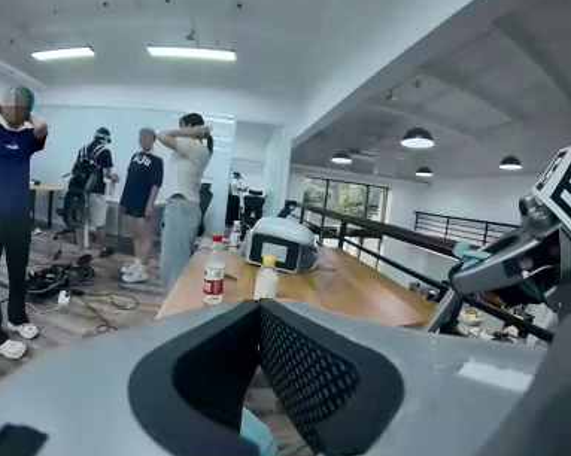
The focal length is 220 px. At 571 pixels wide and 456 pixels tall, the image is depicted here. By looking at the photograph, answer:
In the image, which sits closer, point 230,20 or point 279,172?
point 230,20

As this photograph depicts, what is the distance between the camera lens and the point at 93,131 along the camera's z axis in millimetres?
3006

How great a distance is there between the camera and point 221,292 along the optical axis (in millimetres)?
728

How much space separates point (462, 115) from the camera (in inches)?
168.79

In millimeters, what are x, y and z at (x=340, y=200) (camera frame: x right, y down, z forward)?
(1669, -803, 6728)

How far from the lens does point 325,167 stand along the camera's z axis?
629.8cm

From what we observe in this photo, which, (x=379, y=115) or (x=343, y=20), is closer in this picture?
(x=343, y=20)

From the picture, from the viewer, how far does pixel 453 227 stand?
255.11 inches

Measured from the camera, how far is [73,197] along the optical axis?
1.922 meters

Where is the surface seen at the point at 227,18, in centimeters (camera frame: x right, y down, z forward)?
(-79.2, -302.6, 233.7)

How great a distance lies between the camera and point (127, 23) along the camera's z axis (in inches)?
81.98

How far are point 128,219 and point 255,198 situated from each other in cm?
273.1

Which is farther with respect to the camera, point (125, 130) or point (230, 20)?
point (125, 130)

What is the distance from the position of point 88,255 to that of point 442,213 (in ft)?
29.150

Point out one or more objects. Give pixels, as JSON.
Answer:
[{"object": "teal dustpan", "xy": [258, 438]}]

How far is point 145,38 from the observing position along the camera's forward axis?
97.80 inches

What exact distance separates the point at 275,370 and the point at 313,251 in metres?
1.060

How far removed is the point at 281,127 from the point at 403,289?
363.2 centimetres
